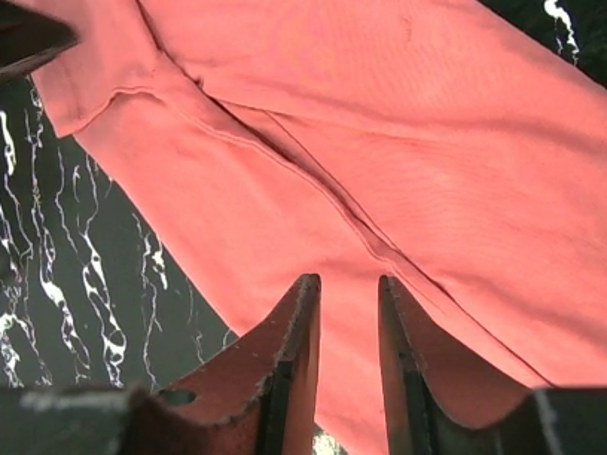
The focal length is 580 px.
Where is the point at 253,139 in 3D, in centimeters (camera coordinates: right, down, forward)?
(-2.8, -5.1, 34.1)

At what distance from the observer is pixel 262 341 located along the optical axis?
0.103 meters

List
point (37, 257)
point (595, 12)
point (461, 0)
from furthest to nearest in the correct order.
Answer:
1. point (37, 257)
2. point (461, 0)
3. point (595, 12)

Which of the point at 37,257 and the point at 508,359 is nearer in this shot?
the point at 508,359

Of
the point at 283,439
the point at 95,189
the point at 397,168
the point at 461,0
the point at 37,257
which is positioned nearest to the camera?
the point at 283,439

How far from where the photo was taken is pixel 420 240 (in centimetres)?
29.8

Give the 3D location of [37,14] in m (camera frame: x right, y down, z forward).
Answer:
(-0.161, -0.130, 0.364)

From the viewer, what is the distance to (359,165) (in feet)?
1.017

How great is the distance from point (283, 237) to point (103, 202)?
0.165 meters

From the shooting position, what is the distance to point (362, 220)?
0.315m

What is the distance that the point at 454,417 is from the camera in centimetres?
6.3

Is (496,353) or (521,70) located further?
(496,353)

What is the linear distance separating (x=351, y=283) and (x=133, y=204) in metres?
0.182

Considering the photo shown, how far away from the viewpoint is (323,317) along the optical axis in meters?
0.336

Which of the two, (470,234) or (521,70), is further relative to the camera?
(470,234)

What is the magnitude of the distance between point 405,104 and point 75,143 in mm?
270

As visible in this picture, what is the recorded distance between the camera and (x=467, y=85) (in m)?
0.271

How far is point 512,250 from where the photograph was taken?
0.272 metres

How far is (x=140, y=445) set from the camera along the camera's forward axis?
0.044 metres

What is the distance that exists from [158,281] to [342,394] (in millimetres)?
158

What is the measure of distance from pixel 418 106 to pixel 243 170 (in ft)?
0.382

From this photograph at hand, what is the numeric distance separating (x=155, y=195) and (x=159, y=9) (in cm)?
11.9

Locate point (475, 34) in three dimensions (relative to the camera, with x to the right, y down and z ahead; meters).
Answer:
(0.080, -0.090, 0.265)
